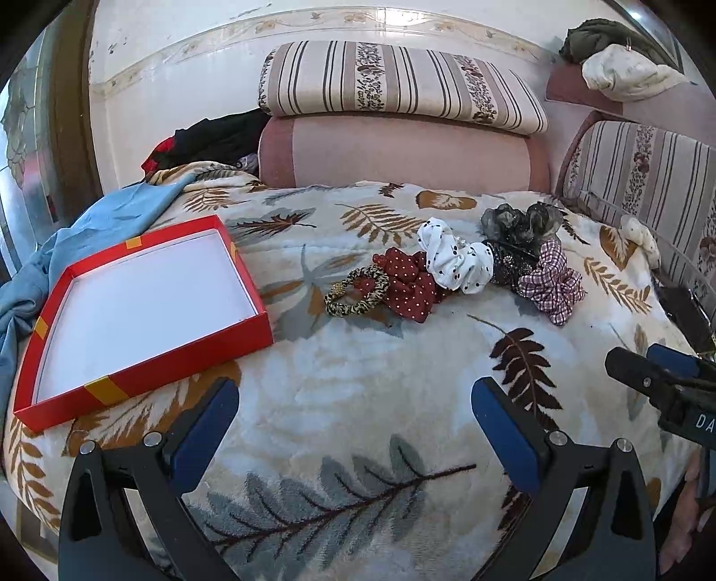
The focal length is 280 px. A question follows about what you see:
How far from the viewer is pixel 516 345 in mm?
203

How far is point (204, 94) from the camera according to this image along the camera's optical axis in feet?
2.167

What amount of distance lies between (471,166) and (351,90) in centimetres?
34.1

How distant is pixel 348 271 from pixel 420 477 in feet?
0.696

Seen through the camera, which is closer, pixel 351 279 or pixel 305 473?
pixel 305 473

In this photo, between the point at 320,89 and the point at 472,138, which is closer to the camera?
the point at 320,89

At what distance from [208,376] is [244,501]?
94mm

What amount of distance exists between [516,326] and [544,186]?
25.70 inches

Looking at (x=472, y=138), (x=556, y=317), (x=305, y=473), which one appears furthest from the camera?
(x=472, y=138)

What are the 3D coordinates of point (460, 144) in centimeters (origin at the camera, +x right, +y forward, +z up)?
(25.7, 56.7, 38.5)

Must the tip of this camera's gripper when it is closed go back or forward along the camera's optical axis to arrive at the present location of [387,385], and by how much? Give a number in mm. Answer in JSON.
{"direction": "forward", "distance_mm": 44}

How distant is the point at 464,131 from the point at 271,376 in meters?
0.689

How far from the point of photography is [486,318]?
0.232 meters

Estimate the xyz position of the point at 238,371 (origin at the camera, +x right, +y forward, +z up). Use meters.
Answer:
(-0.083, 0.177, -0.050)

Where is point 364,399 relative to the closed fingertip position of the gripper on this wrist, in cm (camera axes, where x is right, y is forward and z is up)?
(0.5, 3.5, -2.8)

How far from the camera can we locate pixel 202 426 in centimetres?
7.4

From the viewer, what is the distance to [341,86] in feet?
1.555

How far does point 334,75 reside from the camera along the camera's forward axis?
1.561 feet

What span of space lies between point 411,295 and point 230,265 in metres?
0.198

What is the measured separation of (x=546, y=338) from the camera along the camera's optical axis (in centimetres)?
20.6

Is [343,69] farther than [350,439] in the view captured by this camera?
Yes

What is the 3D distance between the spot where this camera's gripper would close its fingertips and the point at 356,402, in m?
0.044

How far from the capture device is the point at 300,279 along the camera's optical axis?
0.275m

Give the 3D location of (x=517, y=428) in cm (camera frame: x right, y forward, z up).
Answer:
(5.0, 6.8, -4.0)

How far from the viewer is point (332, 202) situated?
46.3 cm

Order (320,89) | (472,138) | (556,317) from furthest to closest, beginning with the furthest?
(472,138) > (320,89) > (556,317)

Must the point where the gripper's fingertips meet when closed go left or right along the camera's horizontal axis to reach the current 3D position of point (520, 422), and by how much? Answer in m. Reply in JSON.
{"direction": "right", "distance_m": 0.053}
